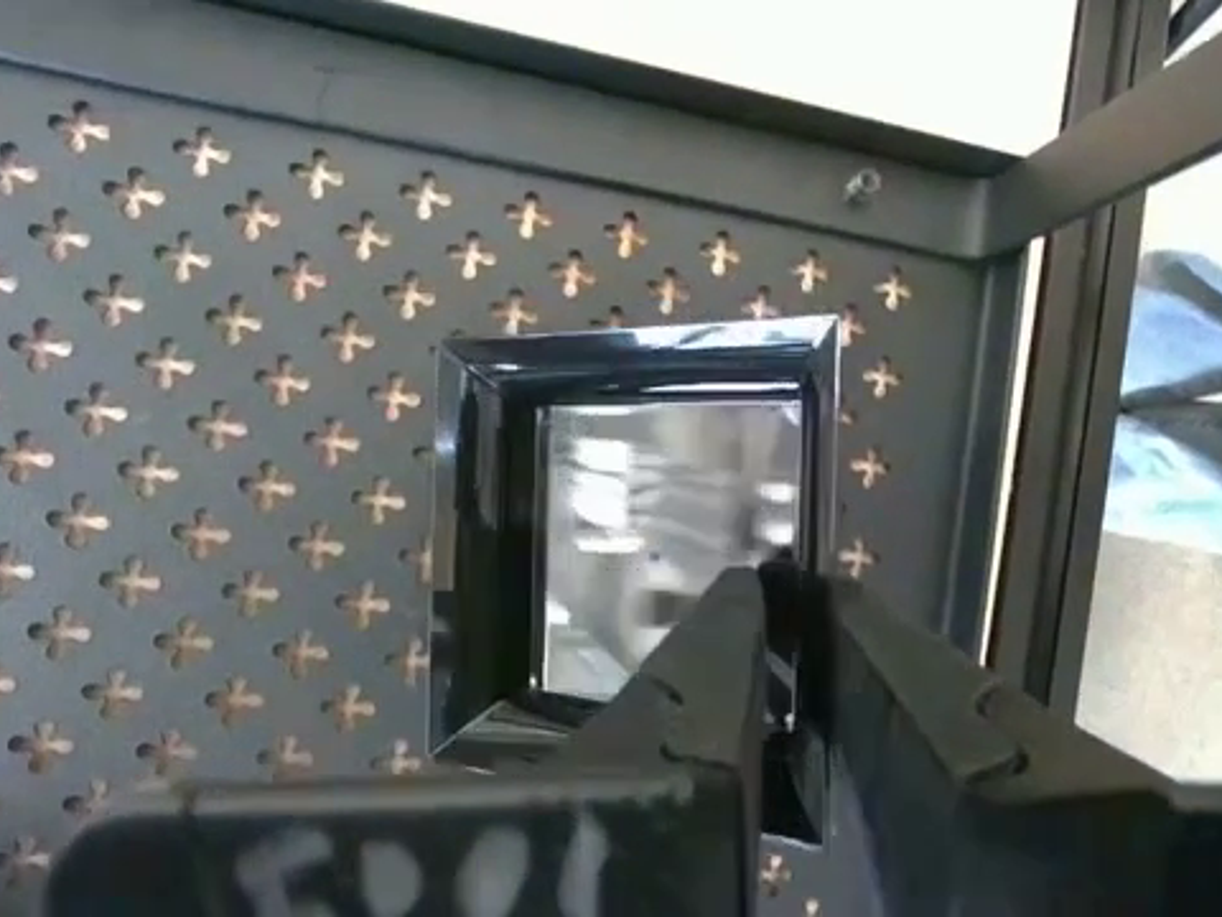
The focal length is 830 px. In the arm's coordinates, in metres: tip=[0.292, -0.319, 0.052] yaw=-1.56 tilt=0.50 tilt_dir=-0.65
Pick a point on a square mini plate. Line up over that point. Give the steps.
Square mini plate: pixel (637, 538)
Where the gripper would land: (725, 585)
Offset right in the picture ~ -0.018 m
Offset up in the picture ~ 0.009 m
Picture right, in the arm's axes = (cos(yaw), sin(yaw)) = (cos(-1.56), sin(-1.56)) = (0.011, -1.000)
Picture up, in the arm's axes = (-sin(yaw), cos(yaw)) = (1.000, 0.011)
Move = offset right * picture right + offset up * picture up = -0.018 * (0.011, -1.000) + 0.009 * (1.000, 0.011) = (0.009, 0.018) m
New position = tip + move = (0.292, -0.319) + (0.009, 0.018) = (0.301, -0.301) m
Distance to move = sqrt(0.009**2 + 0.018**2) = 0.02012 m
Lined up before moving (within 0.02 m)? 0.02012 >= 0.02, so no
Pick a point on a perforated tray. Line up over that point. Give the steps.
Perforated tray: pixel (138, 334)
Where the gripper would land: (725, 585)
Offset right in the picture ~ -0.089 m
Offset up in the picture ~ 0.039 m
Picture right, in the arm's axes = (cos(yaw), sin(yaw)) = (cos(-1.56), sin(-1.56)) = (0.011, -1.000)
Picture up, in the arm's axes = (-sin(yaw), cos(yaw)) = (1.000, 0.011)
Move = offset right * picture right + offset up * picture up = -0.089 * (0.011, -1.000) + 0.039 * (1.000, 0.011) = (0.038, 0.089) m
New position = tip + move = (0.292, -0.319) + (0.038, 0.089) = (0.330, -0.230) m
Distance to move = sqrt(0.038**2 + 0.089**2) = 0.097 m
Lined up before moving (within 0.02 m)? 0.097 >= 0.02, so no
